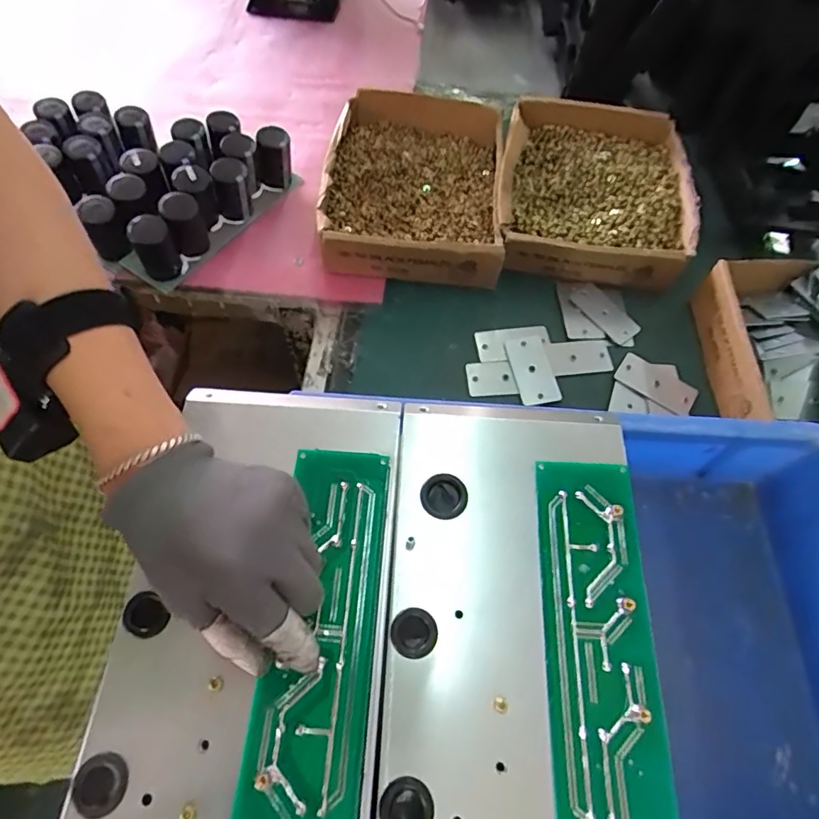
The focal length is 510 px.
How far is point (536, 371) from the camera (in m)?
0.467
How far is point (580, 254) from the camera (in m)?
0.521
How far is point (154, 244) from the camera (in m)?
0.466
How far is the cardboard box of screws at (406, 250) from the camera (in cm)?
54.1
